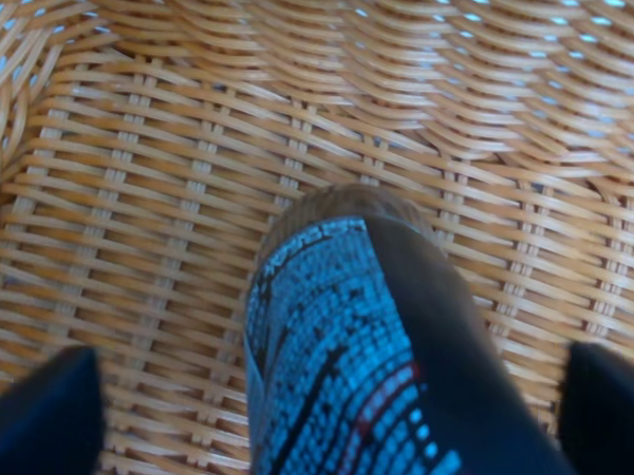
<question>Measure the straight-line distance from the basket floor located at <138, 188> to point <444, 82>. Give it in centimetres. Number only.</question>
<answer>8.7</answer>
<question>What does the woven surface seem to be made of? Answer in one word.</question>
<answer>Wicker</answer>
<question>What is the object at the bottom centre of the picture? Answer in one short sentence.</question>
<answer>It is a dark, shiny, rounded object that looks like a bottle or tube.</answer>
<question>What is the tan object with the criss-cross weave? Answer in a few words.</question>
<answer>A woven wicker basket</answer>
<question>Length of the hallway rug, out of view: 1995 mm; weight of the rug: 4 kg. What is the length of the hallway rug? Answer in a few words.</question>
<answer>1995 mm</answer>
